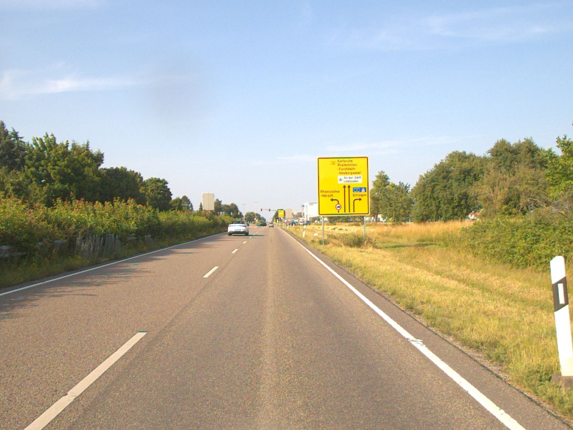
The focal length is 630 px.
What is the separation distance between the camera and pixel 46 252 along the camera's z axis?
1704 centimetres

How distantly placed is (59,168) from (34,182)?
3.16 meters

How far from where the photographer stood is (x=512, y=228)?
25878mm

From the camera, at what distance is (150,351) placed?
7.35 meters

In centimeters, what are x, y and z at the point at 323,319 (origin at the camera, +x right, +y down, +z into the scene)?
(57, 154, 977)

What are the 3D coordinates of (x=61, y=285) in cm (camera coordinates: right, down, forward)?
(-512, 153, 1436)

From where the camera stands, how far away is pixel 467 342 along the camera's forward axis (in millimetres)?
8176

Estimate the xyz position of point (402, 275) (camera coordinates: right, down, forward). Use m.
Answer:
(3.17, 1.57, 17.26)

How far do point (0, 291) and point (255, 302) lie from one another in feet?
18.6

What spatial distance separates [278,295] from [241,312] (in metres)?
2.31

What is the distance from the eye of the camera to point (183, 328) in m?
8.75

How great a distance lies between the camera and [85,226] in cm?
2160

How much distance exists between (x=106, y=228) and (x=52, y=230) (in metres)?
5.78

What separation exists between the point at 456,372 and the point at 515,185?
6837 centimetres

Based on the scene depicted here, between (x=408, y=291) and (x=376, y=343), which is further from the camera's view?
(x=408, y=291)

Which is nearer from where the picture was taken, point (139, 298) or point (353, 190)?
point (139, 298)

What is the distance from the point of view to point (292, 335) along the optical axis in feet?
27.4

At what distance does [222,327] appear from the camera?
889cm

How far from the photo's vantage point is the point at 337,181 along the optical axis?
120 ft

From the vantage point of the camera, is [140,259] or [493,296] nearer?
[493,296]

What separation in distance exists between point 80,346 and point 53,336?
86 centimetres

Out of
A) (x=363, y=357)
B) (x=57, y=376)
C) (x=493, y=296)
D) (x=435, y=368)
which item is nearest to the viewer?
(x=57, y=376)

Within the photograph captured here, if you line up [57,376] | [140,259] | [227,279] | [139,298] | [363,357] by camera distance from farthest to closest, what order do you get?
[140,259] > [227,279] > [139,298] > [363,357] > [57,376]
